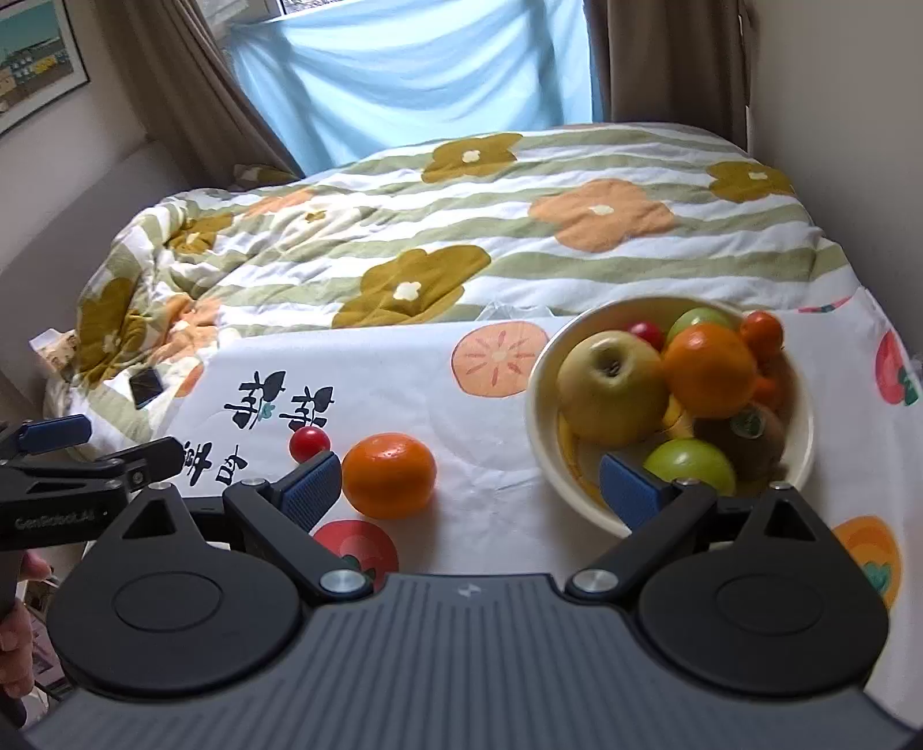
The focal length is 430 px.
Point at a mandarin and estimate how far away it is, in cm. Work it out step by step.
Position in the image: (389, 472)
Edge pixels: (389, 432), (389, 520)
Apparent span = 520 − 432 = 88 px
Physical span ≈ 5.5 cm
Depth = focal length × physical span ÷ apparent span = 430 × 5.5 ÷ 88 = 26.9 cm
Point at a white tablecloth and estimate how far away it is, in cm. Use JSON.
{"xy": [461, 438], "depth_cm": 30.2}
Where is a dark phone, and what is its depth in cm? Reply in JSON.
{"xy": [146, 386], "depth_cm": 74.9}
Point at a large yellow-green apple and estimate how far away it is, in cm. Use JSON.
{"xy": [611, 386], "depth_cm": 23.2}
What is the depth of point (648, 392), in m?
0.230
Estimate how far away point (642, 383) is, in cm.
23.0
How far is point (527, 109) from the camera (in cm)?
135.1
